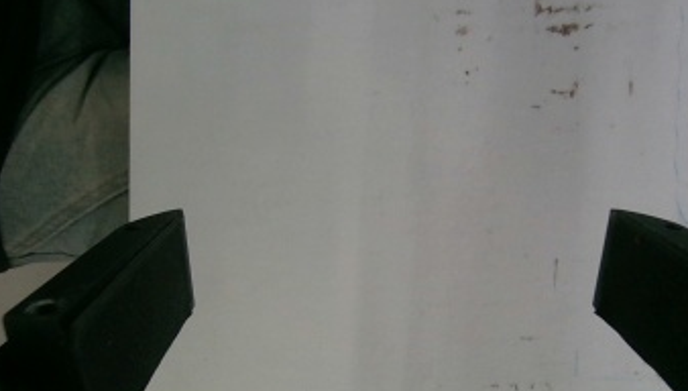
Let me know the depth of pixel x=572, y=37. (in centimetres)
23.5 centimetres
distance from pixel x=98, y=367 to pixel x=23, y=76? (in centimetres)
36.2 centimetres
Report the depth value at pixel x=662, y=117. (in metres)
0.233 metres
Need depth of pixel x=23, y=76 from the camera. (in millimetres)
337 millimetres
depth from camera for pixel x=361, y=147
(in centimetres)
24.3 centimetres
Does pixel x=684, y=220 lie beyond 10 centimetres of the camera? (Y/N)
Y
